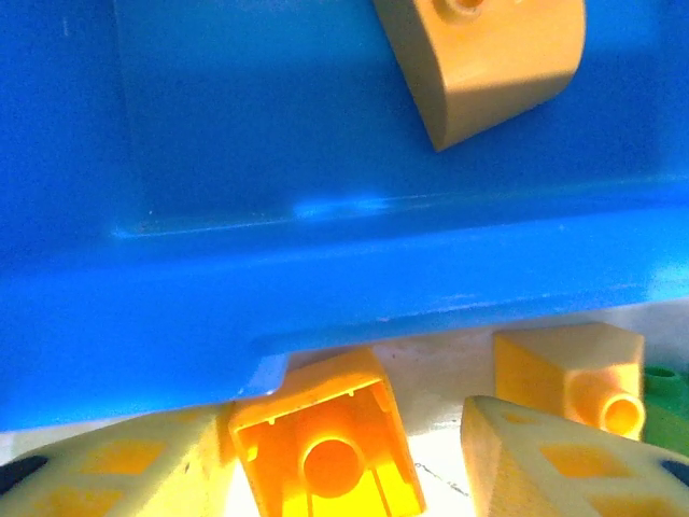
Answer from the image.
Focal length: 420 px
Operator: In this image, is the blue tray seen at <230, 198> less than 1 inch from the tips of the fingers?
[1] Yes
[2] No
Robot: 2
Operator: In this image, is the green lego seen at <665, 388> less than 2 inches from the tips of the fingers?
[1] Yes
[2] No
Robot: 2
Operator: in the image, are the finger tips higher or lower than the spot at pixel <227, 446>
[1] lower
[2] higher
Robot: 2
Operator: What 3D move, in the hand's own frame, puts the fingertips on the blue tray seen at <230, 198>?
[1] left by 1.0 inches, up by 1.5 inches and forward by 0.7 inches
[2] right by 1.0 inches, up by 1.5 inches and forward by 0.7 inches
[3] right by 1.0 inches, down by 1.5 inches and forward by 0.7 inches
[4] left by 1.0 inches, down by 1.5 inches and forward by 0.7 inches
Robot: 1
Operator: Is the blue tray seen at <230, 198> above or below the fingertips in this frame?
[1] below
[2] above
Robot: 2
